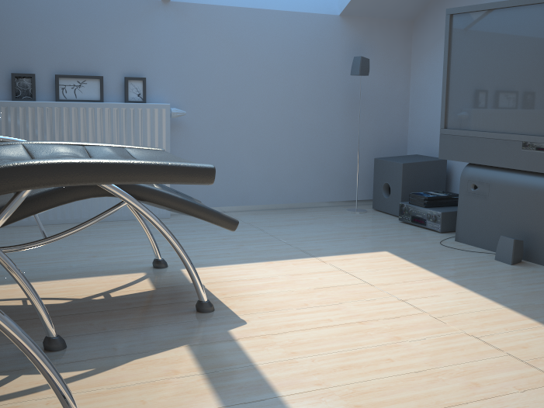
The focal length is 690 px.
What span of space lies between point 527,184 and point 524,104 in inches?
17.9

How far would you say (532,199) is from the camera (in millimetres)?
3700

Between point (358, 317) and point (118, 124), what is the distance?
2.53 m

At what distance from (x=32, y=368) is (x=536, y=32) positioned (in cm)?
299

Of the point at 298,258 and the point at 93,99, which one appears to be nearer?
the point at 298,258

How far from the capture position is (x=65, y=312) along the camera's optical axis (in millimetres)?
2804

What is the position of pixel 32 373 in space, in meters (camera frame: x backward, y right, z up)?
(-2.20, -0.74, -0.53)

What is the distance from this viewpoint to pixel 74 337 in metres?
2.52

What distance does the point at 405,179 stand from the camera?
4988 mm

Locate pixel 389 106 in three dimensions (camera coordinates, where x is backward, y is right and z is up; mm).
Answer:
(-5581, 961, 799)

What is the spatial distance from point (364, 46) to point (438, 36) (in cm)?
58

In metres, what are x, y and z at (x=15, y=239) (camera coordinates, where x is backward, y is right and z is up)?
(-4.13, -1.50, -0.21)

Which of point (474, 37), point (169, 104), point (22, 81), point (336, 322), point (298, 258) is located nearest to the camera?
point (336, 322)

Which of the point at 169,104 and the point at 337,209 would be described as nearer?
the point at 169,104

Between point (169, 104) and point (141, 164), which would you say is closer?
point (141, 164)

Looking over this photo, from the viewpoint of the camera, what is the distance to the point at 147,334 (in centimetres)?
255

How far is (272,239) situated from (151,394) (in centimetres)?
223

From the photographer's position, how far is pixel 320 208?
5.42m

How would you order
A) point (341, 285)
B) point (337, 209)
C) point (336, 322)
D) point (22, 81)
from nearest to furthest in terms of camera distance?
1. point (336, 322)
2. point (341, 285)
3. point (22, 81)
4. point (337, 209)

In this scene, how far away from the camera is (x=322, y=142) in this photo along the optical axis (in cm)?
539

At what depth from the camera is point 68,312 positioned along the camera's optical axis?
280 cm

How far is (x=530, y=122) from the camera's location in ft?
12.3

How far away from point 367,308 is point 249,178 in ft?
8.11
